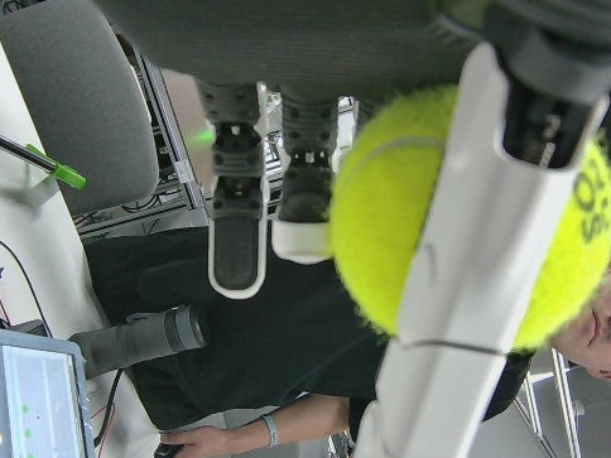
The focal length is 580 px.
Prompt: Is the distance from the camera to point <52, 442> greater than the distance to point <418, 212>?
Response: yes

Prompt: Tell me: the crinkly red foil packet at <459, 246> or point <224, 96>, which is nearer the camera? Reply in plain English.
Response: I can't answer that: there isn't a crinkly red foil packet in the photo.

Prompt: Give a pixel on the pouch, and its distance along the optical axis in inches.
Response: No pouch in view, so I can't say.

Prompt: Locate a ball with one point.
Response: <383, 220>

